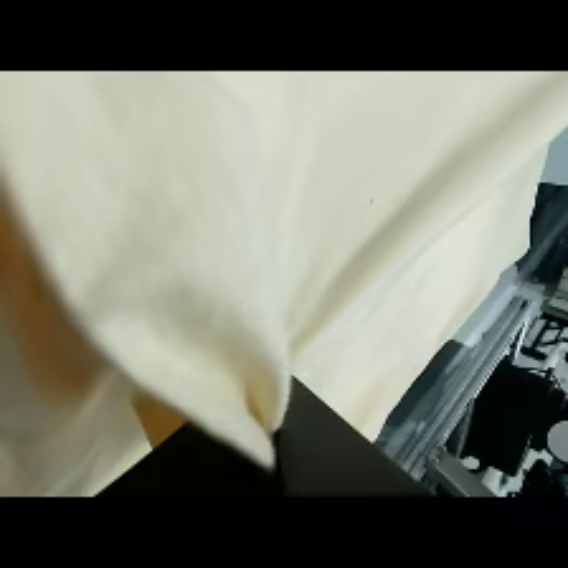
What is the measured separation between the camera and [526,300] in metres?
0.860

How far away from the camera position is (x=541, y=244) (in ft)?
2.666

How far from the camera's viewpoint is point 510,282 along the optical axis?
0.749m

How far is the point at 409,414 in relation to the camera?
58.4cm

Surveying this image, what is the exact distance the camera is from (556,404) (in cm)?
73.3

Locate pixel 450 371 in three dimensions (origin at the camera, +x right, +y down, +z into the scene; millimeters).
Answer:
(199, 84, 655)

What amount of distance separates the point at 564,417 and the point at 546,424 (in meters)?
0.023

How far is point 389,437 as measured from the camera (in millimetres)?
553

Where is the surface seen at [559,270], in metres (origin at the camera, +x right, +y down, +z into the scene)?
(0.468, -0.038, 0.967)

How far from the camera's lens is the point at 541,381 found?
29.46 inches

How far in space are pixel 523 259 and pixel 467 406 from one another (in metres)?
0.198

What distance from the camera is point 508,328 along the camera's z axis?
822mm

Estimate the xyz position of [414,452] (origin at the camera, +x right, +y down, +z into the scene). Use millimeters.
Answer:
(160, 170, 650)

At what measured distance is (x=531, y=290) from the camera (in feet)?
2.828
